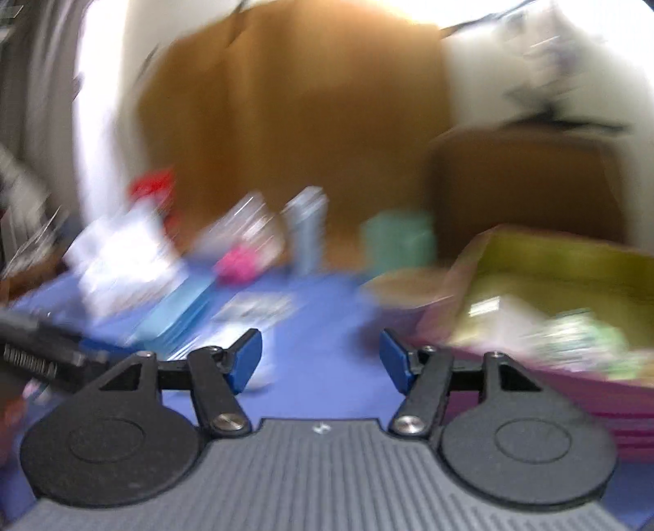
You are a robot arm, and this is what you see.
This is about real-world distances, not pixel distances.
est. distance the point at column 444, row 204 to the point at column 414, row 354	38.8 cm.
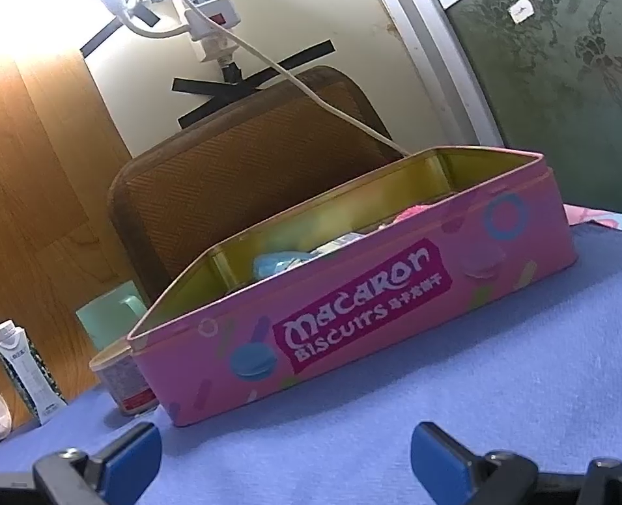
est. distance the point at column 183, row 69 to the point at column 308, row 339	46.6 cm.
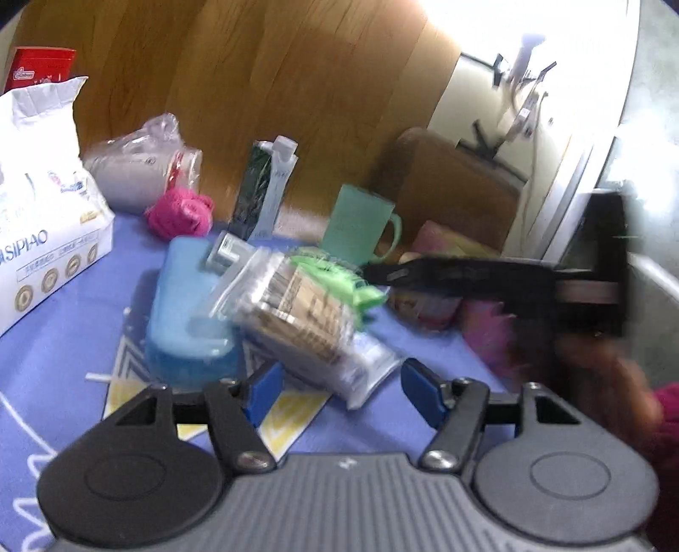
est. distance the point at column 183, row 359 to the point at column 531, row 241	80.9 cm.
